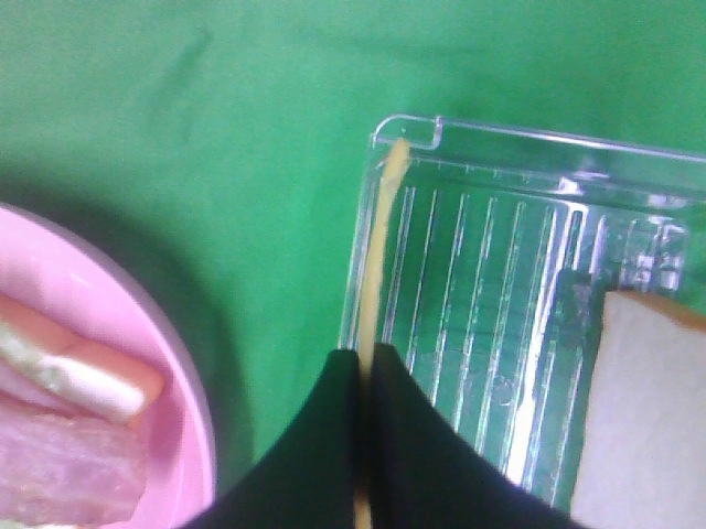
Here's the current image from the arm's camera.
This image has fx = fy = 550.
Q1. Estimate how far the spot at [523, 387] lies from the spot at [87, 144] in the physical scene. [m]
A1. 0.203 metres.

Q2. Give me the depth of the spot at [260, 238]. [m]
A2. 0.227 metres.

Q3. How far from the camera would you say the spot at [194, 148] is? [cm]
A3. 22.4 centimetres.

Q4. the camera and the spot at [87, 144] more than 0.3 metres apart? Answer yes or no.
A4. No.

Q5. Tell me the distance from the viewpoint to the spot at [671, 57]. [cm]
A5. 21.5 centimetres.

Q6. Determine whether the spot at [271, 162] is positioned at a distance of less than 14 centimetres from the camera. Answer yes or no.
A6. No.

